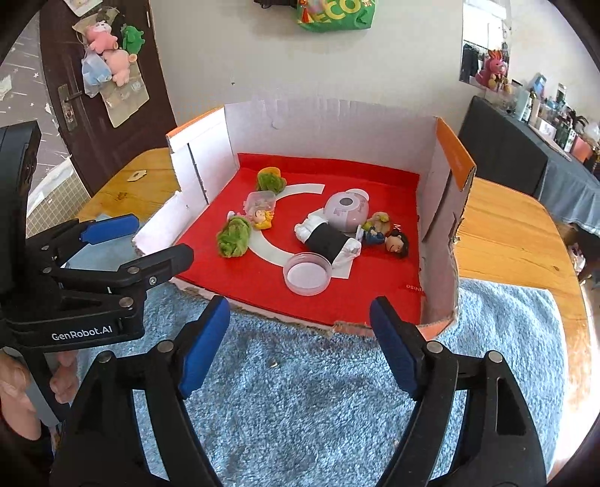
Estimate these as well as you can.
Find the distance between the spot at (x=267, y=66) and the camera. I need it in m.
The z-distance from the camera to the spot at (x=267, y=66) is 0.970 m.
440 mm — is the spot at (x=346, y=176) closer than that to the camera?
Yes
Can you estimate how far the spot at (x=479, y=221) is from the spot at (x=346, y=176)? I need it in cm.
The real-world distance between the spot at (x=346, y=176) and the spot at (x=479, y=221) is approximately 19.7 cm.
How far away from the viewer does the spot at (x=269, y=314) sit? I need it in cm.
From where the picture was taken, the spot at (x=269, y=314) is about 13.0 cm away.
